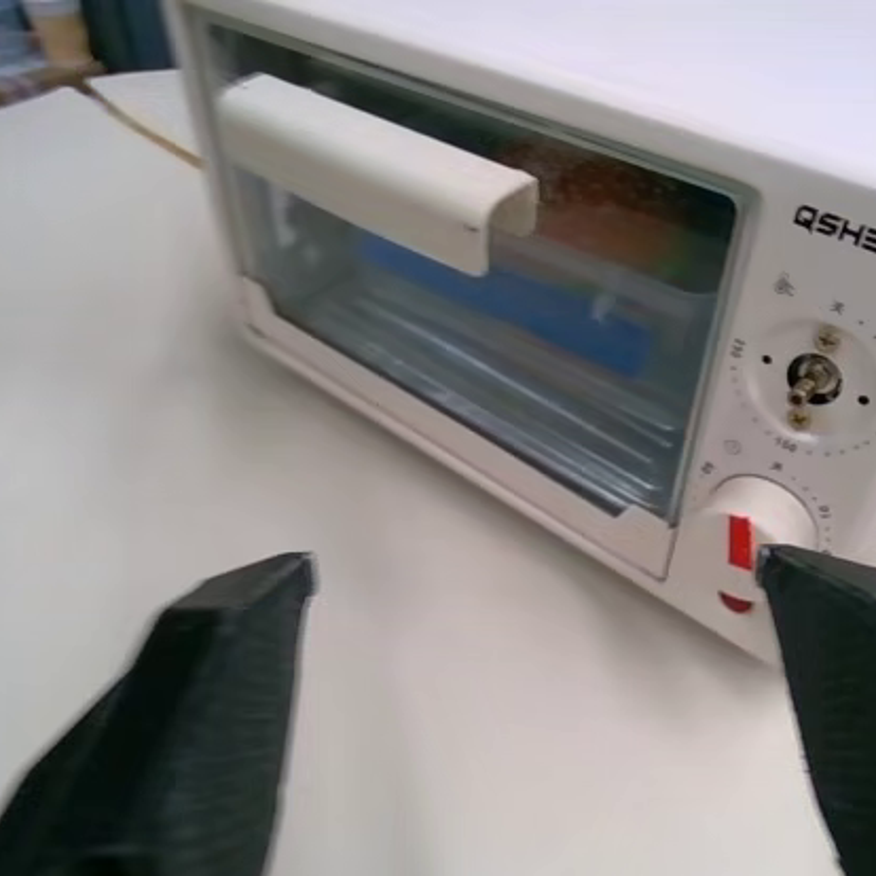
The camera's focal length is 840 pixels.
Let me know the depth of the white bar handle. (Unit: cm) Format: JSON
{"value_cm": 24.6}
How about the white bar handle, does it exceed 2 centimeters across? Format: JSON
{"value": true}
